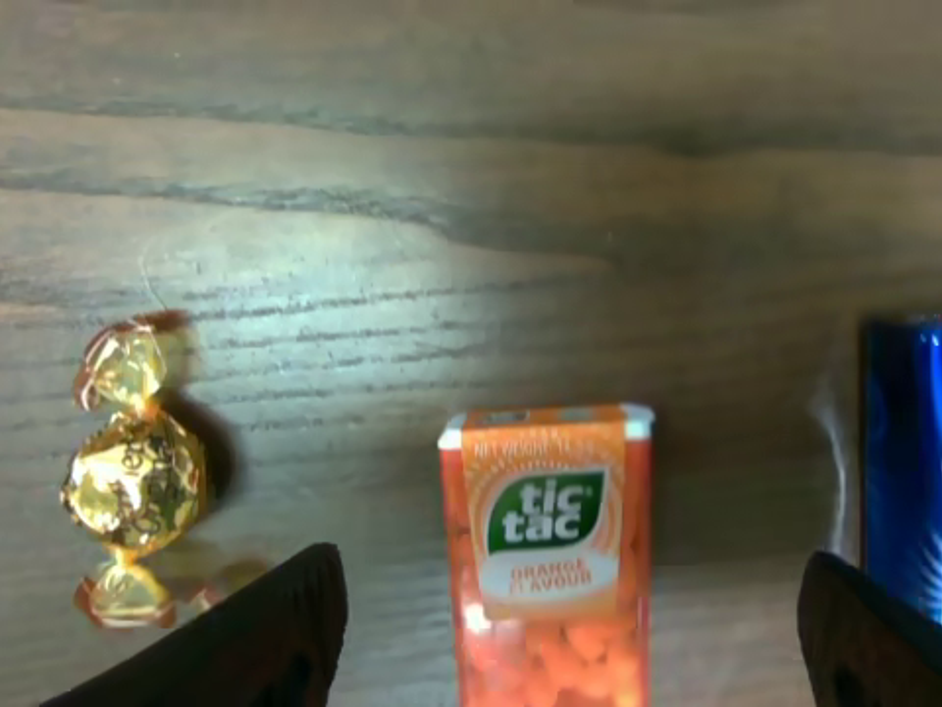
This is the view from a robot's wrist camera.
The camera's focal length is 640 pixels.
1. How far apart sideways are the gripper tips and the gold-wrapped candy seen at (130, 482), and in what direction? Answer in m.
left: 0.077 metres
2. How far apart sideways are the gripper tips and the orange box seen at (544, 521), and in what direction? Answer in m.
left: 0.004 metres
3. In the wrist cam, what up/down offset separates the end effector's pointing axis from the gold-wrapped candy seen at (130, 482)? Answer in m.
up: 0.005 metres
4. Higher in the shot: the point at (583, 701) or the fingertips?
the fingertips
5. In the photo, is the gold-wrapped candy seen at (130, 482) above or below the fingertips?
above
